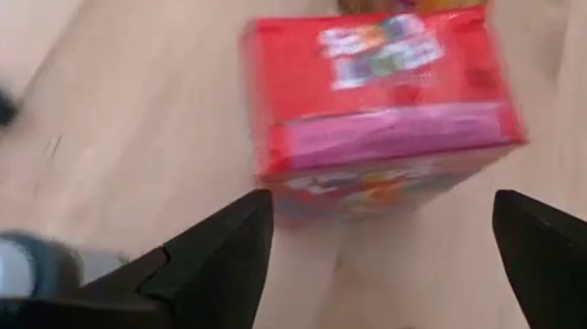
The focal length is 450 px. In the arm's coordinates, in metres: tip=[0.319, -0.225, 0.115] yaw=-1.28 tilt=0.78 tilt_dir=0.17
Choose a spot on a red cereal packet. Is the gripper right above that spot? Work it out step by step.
Red cereal packet: at (384, 109)
Going straight down, the gripper lands at: (338, 276)
Gap right in the picture ≈ -0.002 m
Gap up in the picture ≈ 0.024 m
Picture right, in the arm's axes = (cos(yaw), sin(yaw)) = (cos(-1.28), sin(-1.28)) = (0.287, -0.958)
Picture up, in the arm's axes = (-sin(yaw), cos(yaw)) = (0.958, 0.287)
Move = gap right × picture right + gap up × picture up = -0.002 × (0.287, -0.958) + 0.024 × (0.958, 0.287) = (0.022, 0.009) m
New position = tip + move = (0.319, -0.225) + (0.022, 0.009) = (0.341, -0.216) m
Distance to move = √(0.022² + 0.009²) = 0.024 m
Lined up (within 0.02 m)? 0.024 ≥ 0.02, so no
